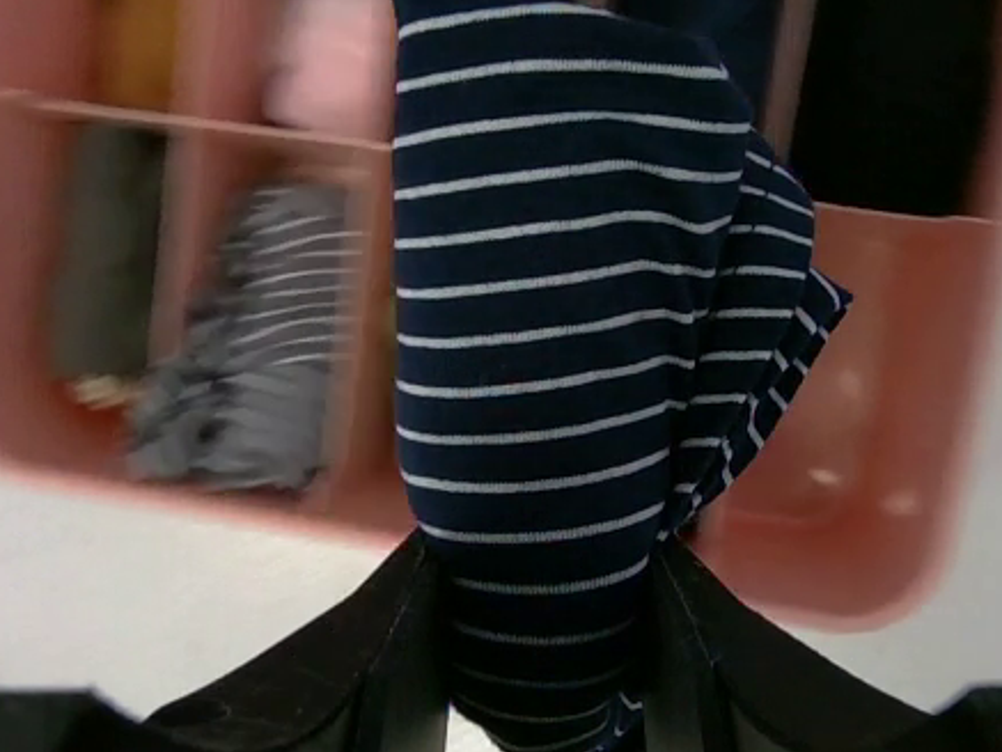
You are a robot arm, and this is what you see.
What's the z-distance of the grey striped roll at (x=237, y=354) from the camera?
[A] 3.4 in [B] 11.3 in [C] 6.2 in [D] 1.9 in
[B]
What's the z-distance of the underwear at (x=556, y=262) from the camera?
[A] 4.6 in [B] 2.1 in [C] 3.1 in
[A]
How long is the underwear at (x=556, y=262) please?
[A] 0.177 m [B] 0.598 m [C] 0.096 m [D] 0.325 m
[C]
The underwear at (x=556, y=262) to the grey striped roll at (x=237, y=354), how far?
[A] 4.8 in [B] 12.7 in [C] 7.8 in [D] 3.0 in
[C]
